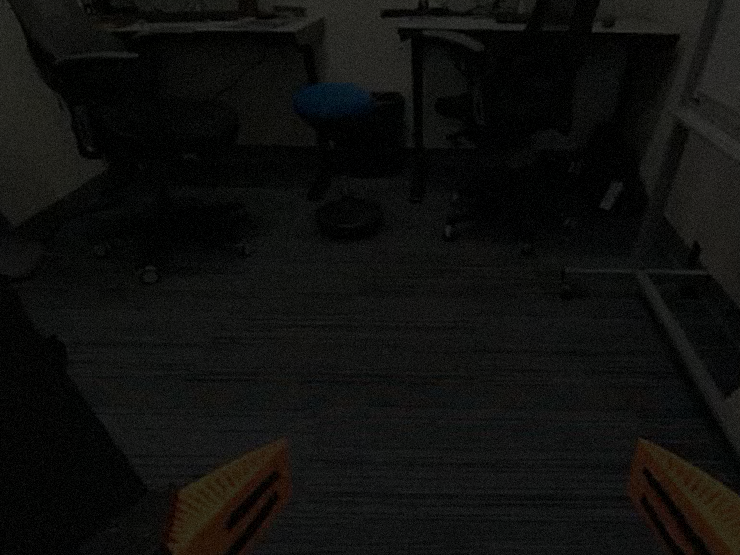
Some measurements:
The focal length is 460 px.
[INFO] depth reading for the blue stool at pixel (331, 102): 6.3 feet
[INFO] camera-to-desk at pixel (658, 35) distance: 6.5 feet
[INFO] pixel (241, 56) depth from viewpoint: 9.5 feet
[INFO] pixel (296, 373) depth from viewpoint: 4.9 feet
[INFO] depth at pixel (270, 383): 4.8 feet
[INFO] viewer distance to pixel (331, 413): 4.3 feet
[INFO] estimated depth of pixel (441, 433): 4.0 feet
